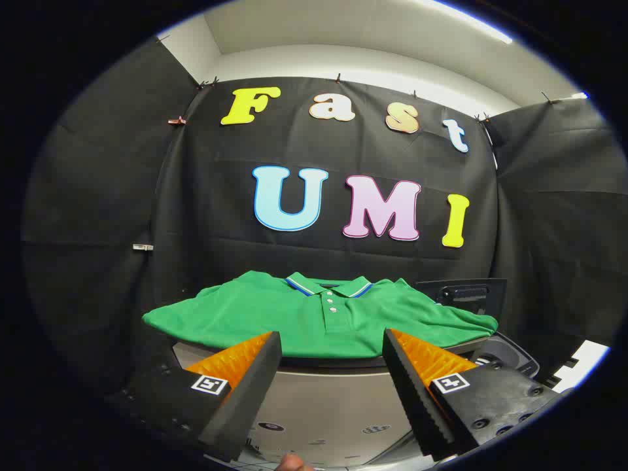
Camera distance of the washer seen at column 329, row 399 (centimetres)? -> Looking through the camera, the washer seen at column 329, row 399 is about 16.8 centimetres away.
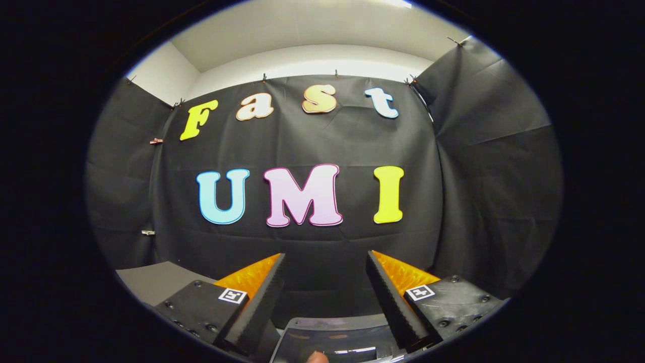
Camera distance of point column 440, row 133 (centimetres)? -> Looking through the camera, point column 440, row 133 is about 80.9 centimetres away.
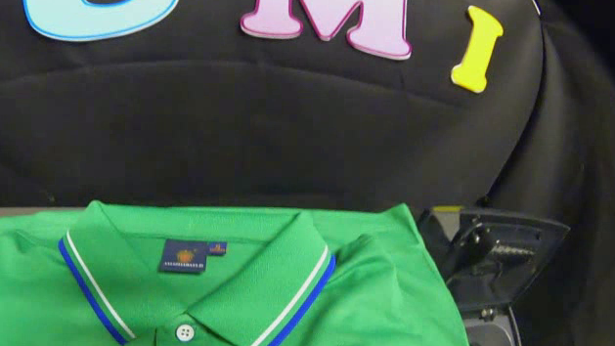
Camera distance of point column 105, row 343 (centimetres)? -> Looking through the camera, point column 105, row 343 is about 11.8 centimetres away.
